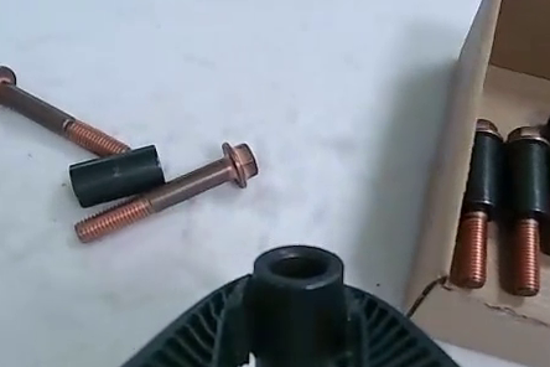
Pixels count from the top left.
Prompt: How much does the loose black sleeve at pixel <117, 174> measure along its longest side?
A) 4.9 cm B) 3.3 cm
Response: B

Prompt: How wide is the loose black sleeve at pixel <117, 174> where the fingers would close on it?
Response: 1.7 cm

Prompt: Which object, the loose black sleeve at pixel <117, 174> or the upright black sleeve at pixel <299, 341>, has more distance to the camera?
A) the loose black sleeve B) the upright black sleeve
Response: A

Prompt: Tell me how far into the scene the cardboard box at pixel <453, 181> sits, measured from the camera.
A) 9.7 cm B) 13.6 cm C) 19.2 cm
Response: C

